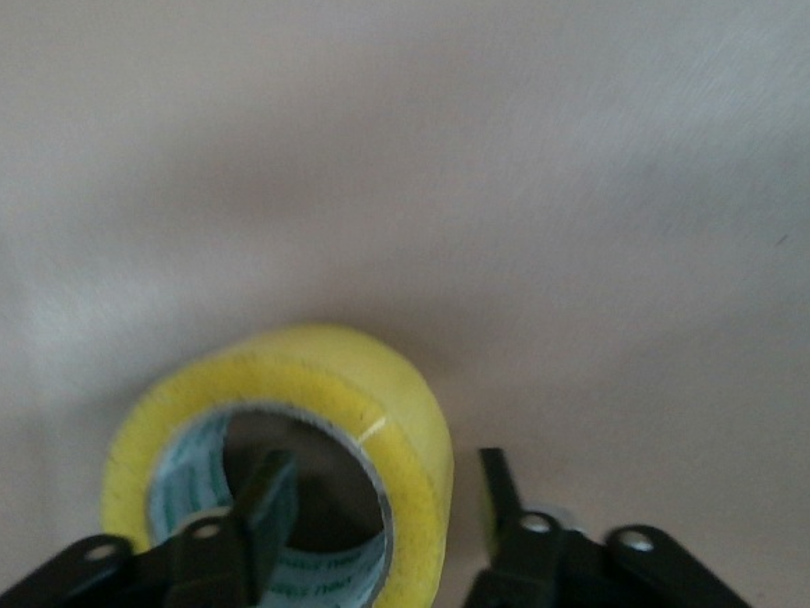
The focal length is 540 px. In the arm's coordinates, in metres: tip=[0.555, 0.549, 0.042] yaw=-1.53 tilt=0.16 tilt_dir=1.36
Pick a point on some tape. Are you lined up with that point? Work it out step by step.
Tape: at (332, 378)
Spot straight below the gripper: (385, 471)
Error right in the image ≈ -0.012 m
Error up in the image ≈ 0.033 m
Image right, in the arm's axes = (cos(yaw), sin(yaw)) = (cos(-1.53), sin(-1.53)) = (0.041, -0.999)
Image up, in the arm's axes = (-sin(yaw), cos(yaw)) = (0.999, 0.041)
Move = error right × image right + error up × image up = -0.012 × (0.041, -0.999) + 0.033 × (0.999, 0.041) = (0.032, 0.013) m
Target = tip + move = (0.555, 0.549) + (0.032, 0.013) = (0.587, 0.562) m
Distance to move = √(0.032² + 0.013²) = 0.035 m
Lined up (within 0.02 m)? 0.035 ≥ 0.02, so no
